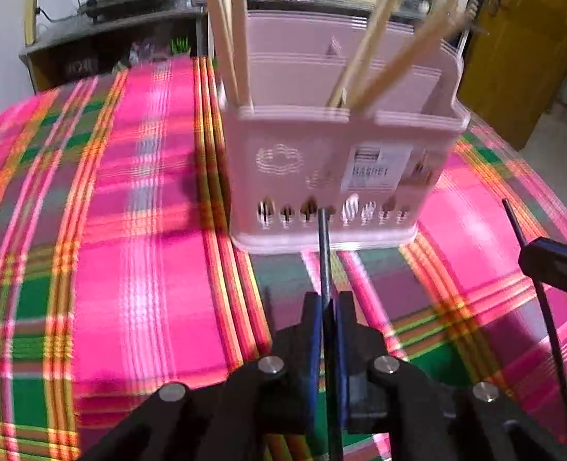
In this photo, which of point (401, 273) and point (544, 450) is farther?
point (401, 273)

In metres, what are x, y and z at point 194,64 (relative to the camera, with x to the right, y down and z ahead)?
(-0.149, -0.260, 0.446)

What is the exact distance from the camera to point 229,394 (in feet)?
0.231

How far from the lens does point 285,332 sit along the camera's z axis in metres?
0.097

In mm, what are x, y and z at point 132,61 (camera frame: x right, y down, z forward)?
(-561, -585, 934)

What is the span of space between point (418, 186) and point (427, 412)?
0.537 feet

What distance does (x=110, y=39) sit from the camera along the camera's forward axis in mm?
922

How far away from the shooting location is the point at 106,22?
2.515ft

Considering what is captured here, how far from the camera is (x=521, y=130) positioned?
151.9 centimetres

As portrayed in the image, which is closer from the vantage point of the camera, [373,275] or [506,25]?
[373,275]

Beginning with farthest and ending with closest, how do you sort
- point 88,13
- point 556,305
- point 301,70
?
point 88,13 → point 556,305 → point 301,70

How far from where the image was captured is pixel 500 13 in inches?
36.08

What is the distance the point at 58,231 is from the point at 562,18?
81.98 inches

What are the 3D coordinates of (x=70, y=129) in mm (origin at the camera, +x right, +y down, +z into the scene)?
(-274, -121, 324)

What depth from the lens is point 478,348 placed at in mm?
178

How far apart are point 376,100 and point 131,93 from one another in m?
0.372

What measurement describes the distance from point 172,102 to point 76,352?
12.06 inches

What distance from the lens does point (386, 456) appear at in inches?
5.48

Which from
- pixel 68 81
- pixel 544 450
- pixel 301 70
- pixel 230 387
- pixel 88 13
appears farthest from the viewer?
pixel 68 81

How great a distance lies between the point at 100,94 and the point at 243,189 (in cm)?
35.5

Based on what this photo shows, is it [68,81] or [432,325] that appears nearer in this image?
[432,325]

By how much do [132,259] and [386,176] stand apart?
7.25 inches

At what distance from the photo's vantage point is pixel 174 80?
0.403 m
